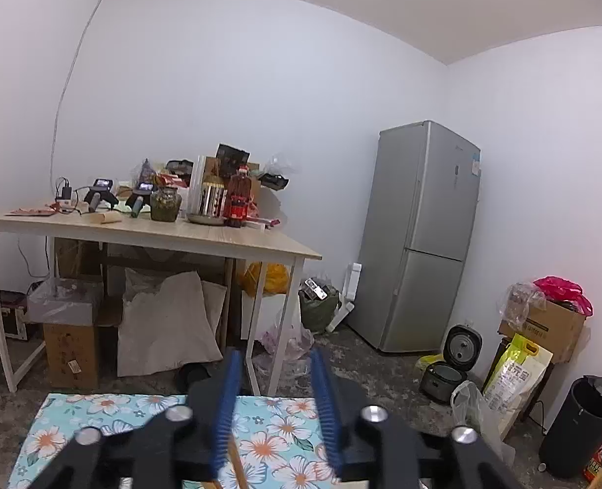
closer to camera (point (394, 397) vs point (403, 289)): Point (394, 397)
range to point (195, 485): 0.8 ft
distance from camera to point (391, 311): 6.2 ft
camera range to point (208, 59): 6.1 ft
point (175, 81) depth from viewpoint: 5.9 ft
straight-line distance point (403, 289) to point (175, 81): 6.9 ft
